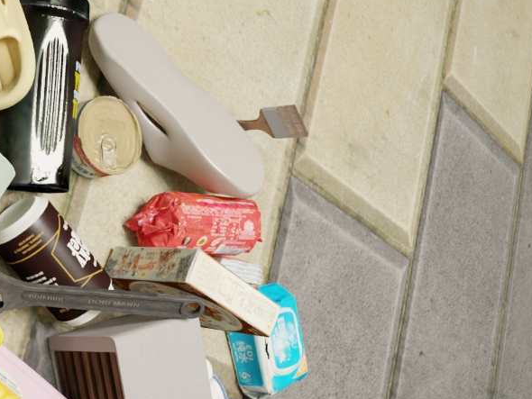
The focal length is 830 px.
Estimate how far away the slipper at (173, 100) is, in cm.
96.4
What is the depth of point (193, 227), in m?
0.941
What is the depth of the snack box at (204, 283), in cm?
92.1
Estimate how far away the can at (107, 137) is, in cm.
90.6
